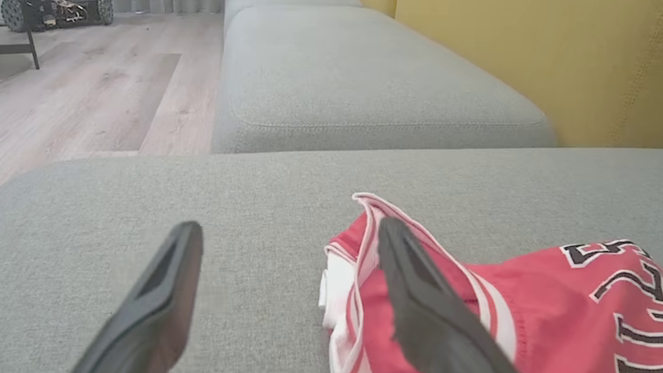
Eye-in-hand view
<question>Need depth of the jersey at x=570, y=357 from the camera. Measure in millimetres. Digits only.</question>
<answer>204</answer>
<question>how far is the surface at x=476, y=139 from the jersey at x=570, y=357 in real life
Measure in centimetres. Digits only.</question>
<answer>56.0</answer>
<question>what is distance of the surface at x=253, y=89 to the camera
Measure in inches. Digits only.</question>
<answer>29.9</answer>
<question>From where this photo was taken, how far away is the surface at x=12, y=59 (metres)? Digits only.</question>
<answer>2.083</answer>
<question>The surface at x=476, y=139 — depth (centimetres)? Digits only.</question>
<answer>72.9</answer>
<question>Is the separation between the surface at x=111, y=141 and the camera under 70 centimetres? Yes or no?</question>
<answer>no</answer>
